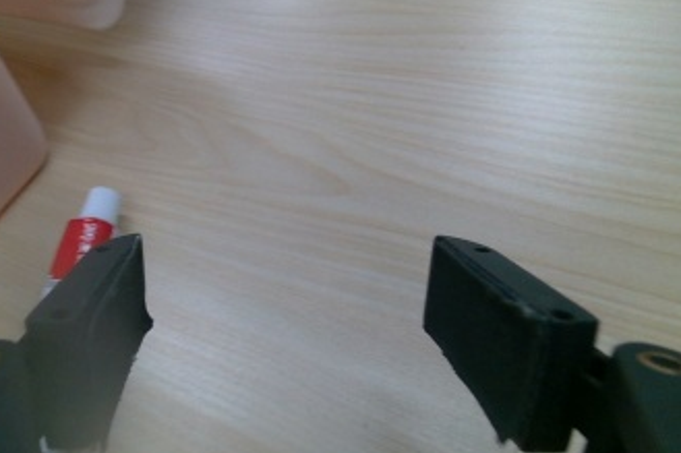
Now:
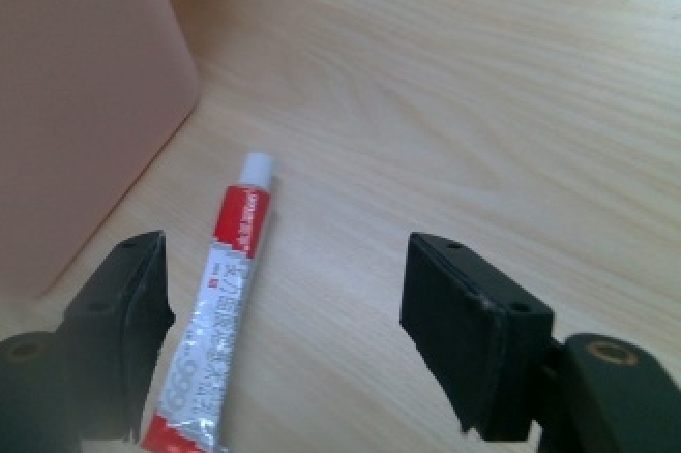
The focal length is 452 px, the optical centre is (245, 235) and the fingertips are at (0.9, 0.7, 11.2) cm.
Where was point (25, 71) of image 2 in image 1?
out of view
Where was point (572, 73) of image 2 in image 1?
[398, 94]
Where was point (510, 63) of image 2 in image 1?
[342, 92]
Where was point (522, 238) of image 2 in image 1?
[380, 232]
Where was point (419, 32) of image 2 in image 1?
[258, 79]
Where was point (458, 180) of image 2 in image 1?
[310, 191]
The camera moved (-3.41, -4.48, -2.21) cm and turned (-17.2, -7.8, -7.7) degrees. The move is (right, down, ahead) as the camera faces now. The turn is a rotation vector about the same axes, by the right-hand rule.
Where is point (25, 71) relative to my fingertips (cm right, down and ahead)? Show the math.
In image 1: out of view, so can't triangulate
Depth by eye: about 14.1 cm
Right of the camera = (x - centre x) * depth / focal length = (25 - 245) * 14.1 / 452 = -6.9 cm
Down from the camera = (y - centre y) * depth / focal length = (71 - 235) * 14.1 / 452 = -5.1 cm
From the fingertips = (right, down, depth) - fingertips = (-6.9, -5.1, 14.1) - (0.9, 0.7, 11.2) = (-7.8, -5.8, 2.9) cm
Would closing now pinch that exact spot? no
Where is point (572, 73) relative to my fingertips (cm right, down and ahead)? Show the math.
In image 1: (398, 94)
Lens distortion: small
With the camera's turn undone = (398, 94) rotated by (17.2, 7.8, 7.7) degrees = (534, -59)
Shift in y = -59 - 73 = -132 px
Pixels from centre = -59 - 235 = -294 px
Depth = (focal length * move down - pixels from centre * move ahead) / shift = (452 * (-4.48) - (-294) * (-2.21)) / (-132) = (-2024.96 - 649.74) / (-132) = -2674.7 / (-132) = 20.3 cm
Right of the camera: about 14.9 cm
Down from the camera: about -7.3 cm
From the fingertips = (right, down, depth) - fingertips = (14.9, -7.3, 20.3) - (0.9, 0.7, 11.2) = (14.0, -8.0, 9.1) cm
Would closing now pinch that exact spot? no
